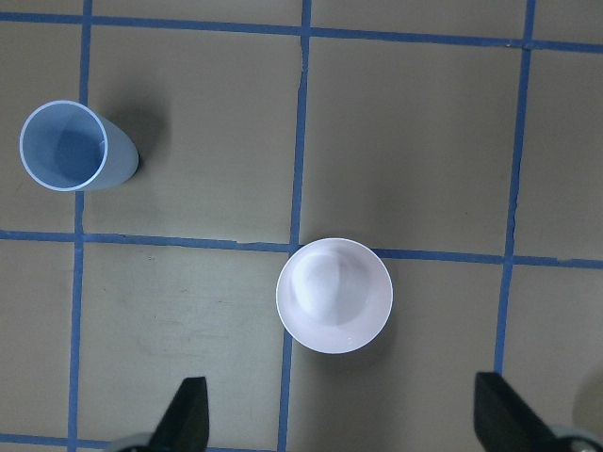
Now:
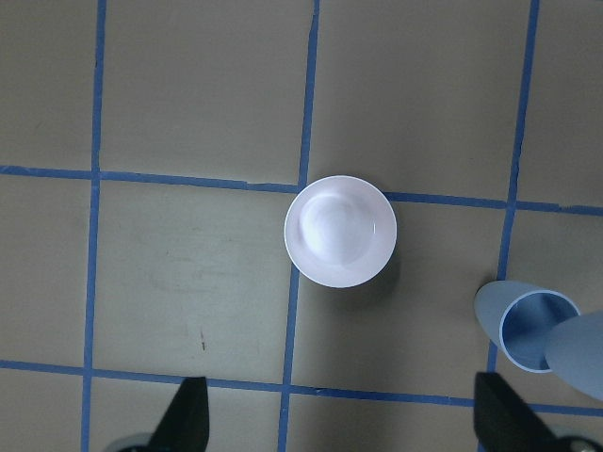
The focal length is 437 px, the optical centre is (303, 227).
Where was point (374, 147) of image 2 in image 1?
[367, 203]
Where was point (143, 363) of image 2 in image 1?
[131, 432]
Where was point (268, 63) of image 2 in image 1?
[257, 120]
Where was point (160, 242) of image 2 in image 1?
[147, 305]
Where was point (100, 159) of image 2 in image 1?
[83, 221]
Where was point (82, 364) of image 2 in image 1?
[66, 435]
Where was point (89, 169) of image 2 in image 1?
[72, 231]
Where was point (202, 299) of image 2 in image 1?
[191, 364]
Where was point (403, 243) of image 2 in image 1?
[399, 301]
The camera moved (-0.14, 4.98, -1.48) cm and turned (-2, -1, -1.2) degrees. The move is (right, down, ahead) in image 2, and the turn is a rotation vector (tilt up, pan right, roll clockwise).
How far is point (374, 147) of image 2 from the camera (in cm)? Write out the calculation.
Match in image 1: (367, 203)
Lens distortion: small
With the camera's turn undone = (367, 203) rotated by (2, 1, 1.2) degrees = (376, 189)
Disparity in y = 189 - 147 = 42 px
Pixels from centre = 189 - 227 = -38 px
Depth = (focal length × move down - pixels from centre × move ahead) / disparity = (437 × 4.98 - (-38) × (-1.48)) / 42 = (2176.26 - 56.24) / 42 = 2120.02 / 42 = 50.5 cm
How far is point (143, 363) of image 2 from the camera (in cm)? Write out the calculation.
Match in image 1: (131, 432)
Lens distortion: small
With the camera's turn undone = (131, 432) rotated by (2, 1, 1.2) degrees = (138, 409)
Disparity in y = 409 - 363 = 46 px
Pixels from centre = 409 - 227 = 182 px
Depth = (focal length × move down - pixels from centre × move ahead) / disparity = (437 × 4.98 - 182 × (-1.48)) / 46 = (2176.26 - (-269.36)) / 46 = 2445.62 / 46 = 53.2 cm
